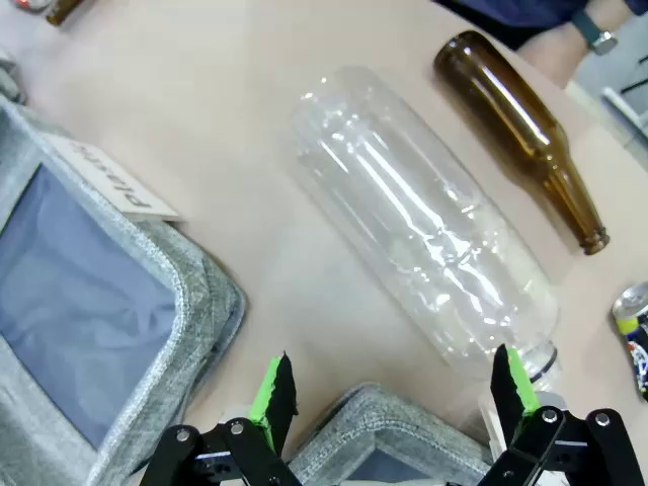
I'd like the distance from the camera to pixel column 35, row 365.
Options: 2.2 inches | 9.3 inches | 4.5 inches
9.3 inches
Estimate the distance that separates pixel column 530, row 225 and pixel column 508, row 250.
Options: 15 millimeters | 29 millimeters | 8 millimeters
29 millimeters
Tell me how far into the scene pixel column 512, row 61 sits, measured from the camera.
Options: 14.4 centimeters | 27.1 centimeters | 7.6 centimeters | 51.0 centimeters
27.1 centimeters
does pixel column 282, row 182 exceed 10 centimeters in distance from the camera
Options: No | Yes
Yes
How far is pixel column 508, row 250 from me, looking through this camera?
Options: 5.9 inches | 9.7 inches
9.7 inches
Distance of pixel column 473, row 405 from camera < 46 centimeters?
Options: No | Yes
Yes
